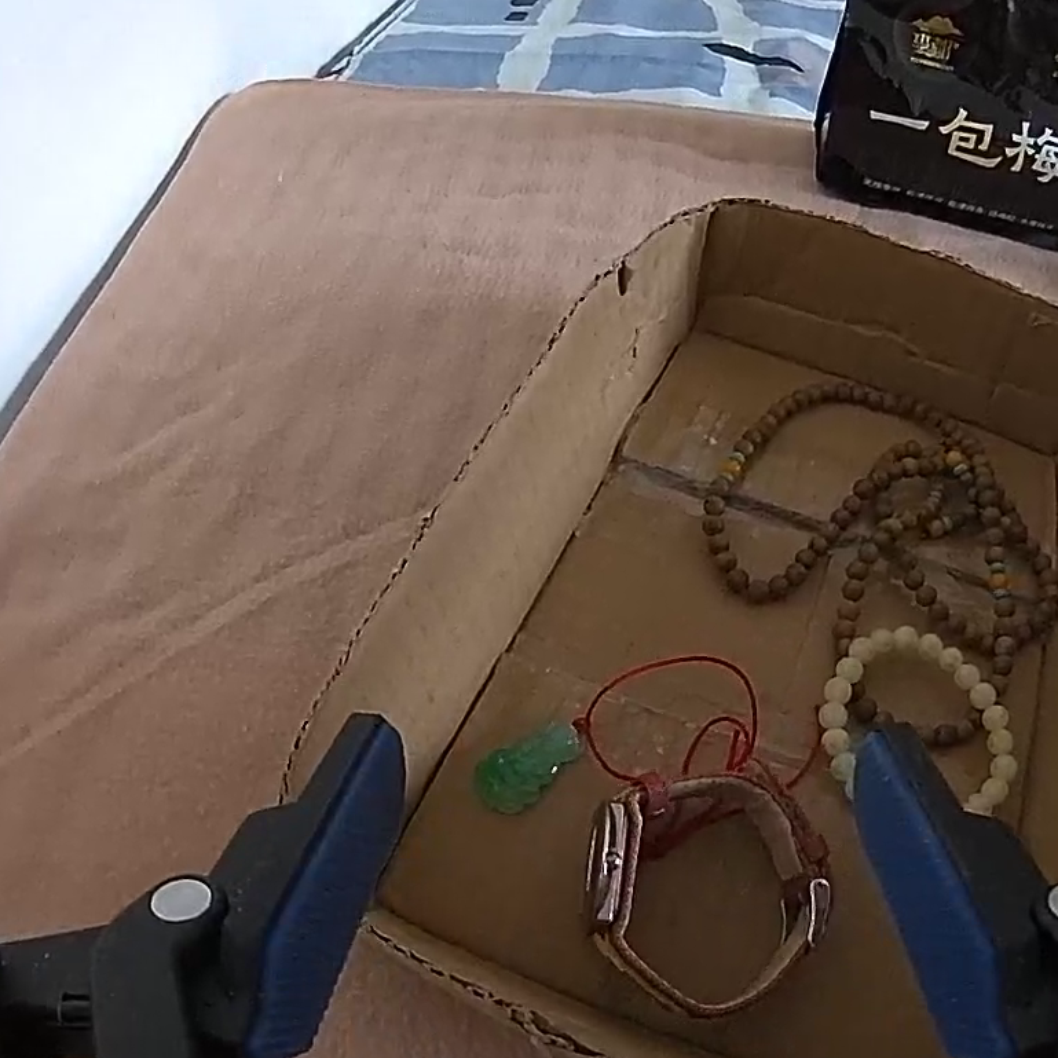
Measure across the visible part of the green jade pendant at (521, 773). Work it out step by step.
Actual span ≈ 3.0 cm
Endpoints: (476, 797), (581, 743)
Apparent span = √((581 − 476)² + (797 − 743)²) = 118 px
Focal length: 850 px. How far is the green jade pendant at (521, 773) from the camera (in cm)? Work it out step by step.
Distance from the camera = focal length × actual span / apparent span = 850 × 3.0 / 118 = 21.6 cm
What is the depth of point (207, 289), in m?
0.332
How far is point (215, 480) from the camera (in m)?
0.268
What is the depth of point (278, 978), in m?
0.067
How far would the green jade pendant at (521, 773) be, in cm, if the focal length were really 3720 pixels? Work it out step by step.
Distance from the camera = focal length × actual span / apparent span = 3720 × 3.0 / 118 = 94.6 cm
